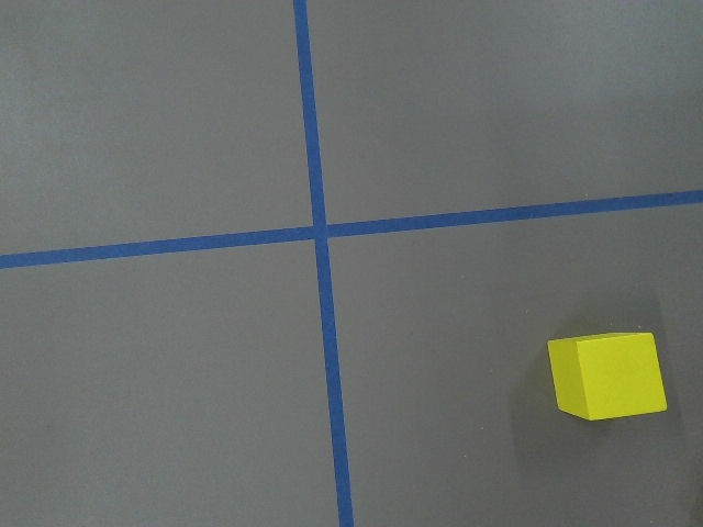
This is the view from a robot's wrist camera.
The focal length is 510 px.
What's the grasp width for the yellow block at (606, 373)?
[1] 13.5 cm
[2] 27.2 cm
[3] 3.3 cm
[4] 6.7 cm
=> 4
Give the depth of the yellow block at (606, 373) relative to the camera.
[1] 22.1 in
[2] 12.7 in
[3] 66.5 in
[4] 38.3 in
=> 2
